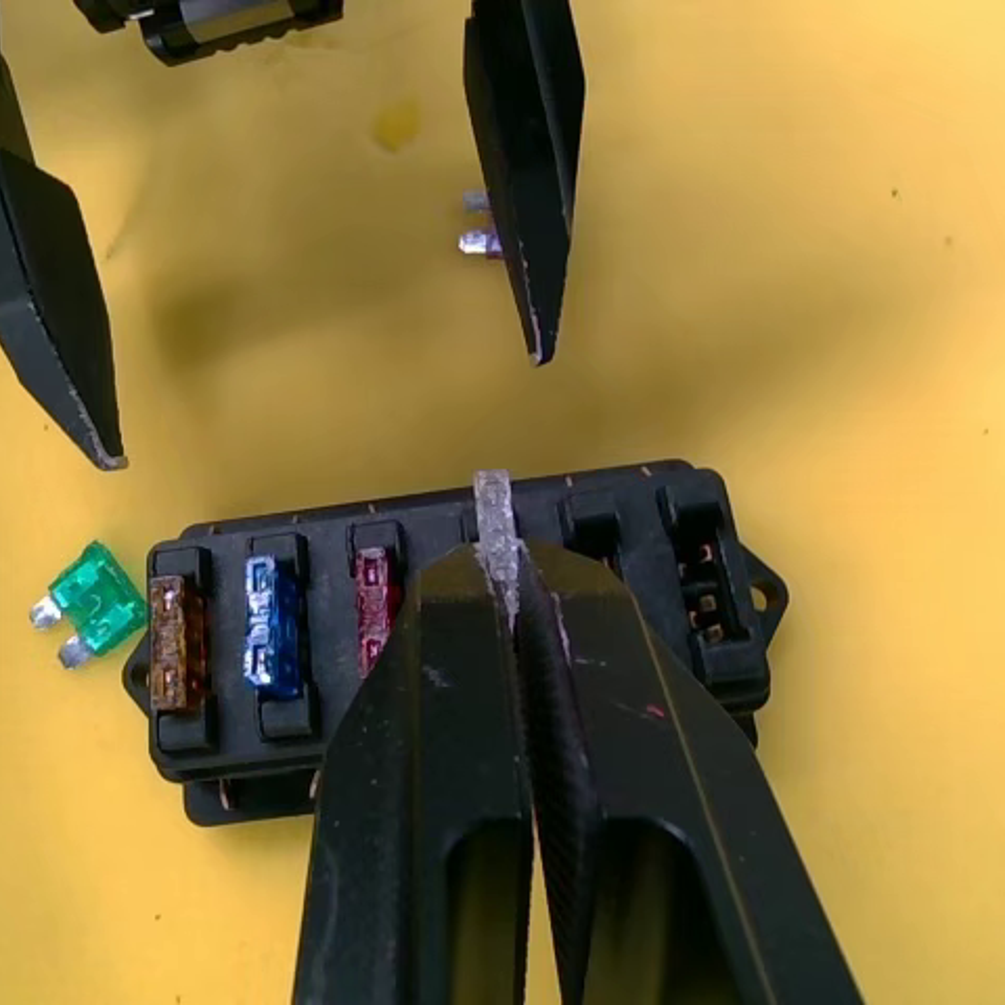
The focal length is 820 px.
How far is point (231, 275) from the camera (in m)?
0.167
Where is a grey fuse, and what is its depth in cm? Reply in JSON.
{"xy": [493, 541], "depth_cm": 10.3}
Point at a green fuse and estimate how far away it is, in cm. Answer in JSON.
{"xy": [91, 599], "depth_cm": 14.5}
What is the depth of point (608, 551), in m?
0.120
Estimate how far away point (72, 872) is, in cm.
13.4
